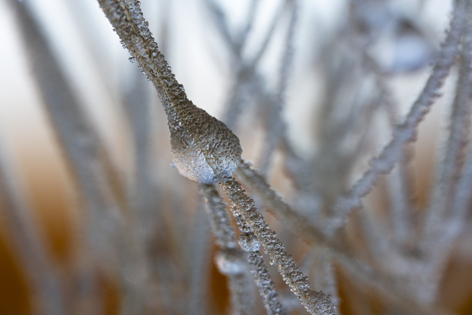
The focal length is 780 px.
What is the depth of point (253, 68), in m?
0.08
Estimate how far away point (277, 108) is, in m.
0.08
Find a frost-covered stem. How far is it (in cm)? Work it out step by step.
Location: (228, 251)
Edge pixels: (208, 185), (248, 314)
Size in the image = sqrt((248 - 208)^2 + (314 - 185)^2) = 135 px
Physical size: about 1.1 cm
Depth = focal length * physical size / size in the image = 780 * 1.1 / 135 = 6.4 cm
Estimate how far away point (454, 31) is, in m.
0.07
